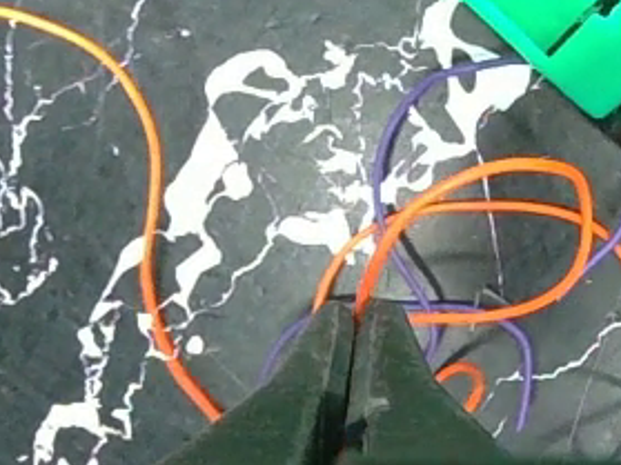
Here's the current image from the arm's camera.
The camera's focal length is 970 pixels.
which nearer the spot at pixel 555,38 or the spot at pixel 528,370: The spot at pixel 555,38
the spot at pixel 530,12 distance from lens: 16.8 centimetres
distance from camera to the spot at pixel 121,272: 24.4 centimetres
